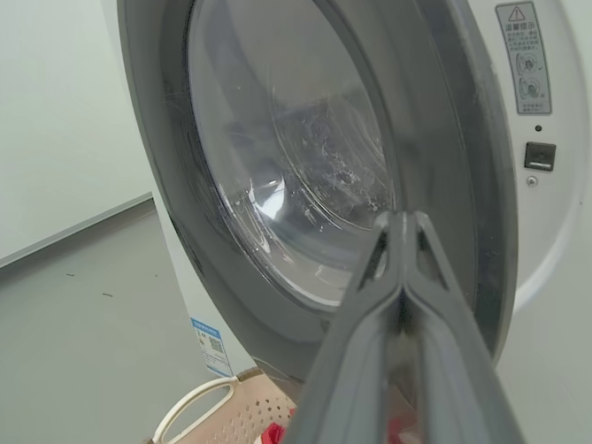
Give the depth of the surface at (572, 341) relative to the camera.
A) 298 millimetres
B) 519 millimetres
A
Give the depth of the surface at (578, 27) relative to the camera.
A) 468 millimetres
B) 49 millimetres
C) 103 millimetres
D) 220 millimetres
D
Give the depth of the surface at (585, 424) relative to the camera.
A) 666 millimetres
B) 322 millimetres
B
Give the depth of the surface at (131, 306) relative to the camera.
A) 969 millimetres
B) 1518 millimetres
A
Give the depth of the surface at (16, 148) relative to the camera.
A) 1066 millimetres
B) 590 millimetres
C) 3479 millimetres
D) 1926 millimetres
A
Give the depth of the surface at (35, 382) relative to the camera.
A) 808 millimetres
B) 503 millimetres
A
